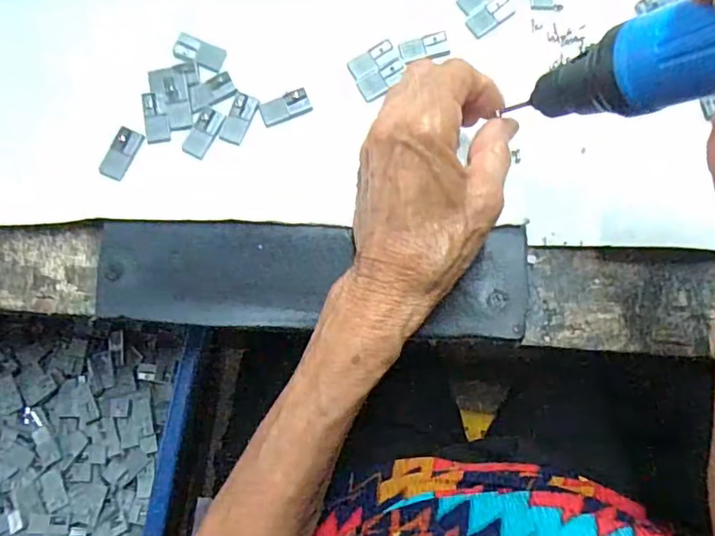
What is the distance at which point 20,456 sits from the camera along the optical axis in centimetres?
40.7

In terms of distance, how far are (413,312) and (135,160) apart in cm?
17.1

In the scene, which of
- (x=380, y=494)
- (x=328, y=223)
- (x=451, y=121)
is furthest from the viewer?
(x=380, y=494)

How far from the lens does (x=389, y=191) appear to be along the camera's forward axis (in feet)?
0.735

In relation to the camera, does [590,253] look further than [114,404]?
No

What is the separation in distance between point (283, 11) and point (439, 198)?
0.172 metres

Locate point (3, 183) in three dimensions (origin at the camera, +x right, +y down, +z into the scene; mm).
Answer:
(-190, -46, 291)

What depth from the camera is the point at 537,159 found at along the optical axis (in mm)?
292

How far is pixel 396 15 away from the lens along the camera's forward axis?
305 mm

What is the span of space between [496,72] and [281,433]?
22.1 cm

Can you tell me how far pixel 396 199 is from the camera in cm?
22.2

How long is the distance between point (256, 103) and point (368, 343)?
153 mm

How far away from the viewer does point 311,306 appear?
26.8cm

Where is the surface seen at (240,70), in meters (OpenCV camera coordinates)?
(-0.064, -0.109, 0.297)

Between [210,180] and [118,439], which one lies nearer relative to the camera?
[210,180]

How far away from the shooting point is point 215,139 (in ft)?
0.959

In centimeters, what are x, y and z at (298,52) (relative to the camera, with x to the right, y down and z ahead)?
(-3.3, -12.0, 30.2)

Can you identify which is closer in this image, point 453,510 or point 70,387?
point 453,510

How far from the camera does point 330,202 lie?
0.908ft

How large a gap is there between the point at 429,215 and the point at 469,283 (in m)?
0.064

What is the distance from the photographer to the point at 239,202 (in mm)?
274

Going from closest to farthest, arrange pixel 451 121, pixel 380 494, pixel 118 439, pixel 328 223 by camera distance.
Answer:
1. pixel 451 121
2. pixel 328 223
3. pixel 380 494
4. pixel 118 439

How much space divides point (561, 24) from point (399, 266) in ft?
0.624
